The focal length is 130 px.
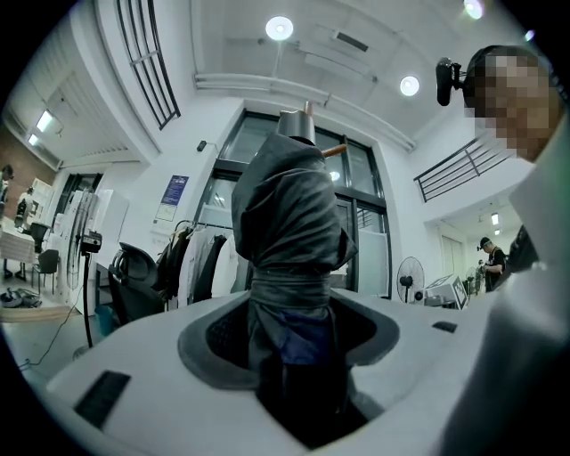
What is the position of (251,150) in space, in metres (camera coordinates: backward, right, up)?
(-2.323, -0.664, 1.450)

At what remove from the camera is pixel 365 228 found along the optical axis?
7.792 feet

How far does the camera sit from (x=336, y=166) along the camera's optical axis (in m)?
2.636

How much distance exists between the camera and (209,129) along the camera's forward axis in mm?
1779

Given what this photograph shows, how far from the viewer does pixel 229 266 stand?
1.325 metres

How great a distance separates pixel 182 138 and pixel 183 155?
41.5cm

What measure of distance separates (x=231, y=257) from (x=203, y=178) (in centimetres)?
121.5

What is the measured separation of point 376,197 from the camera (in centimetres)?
246.2

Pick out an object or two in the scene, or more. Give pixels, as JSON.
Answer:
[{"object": "wrapped cloth", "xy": [289, 223]}]

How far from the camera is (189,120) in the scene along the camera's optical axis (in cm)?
173.5

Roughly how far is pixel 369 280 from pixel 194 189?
3.048 metres

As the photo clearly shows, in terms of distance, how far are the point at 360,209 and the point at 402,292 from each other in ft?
5.461

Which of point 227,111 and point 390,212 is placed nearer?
point 227,111

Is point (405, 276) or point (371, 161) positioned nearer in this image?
point (405, 276)

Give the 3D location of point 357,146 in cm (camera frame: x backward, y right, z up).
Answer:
(-303.0, 189.1, 214.7)

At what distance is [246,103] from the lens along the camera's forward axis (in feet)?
7.465

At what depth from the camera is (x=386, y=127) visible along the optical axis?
99.88 inches

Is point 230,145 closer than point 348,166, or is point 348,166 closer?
point 230,145
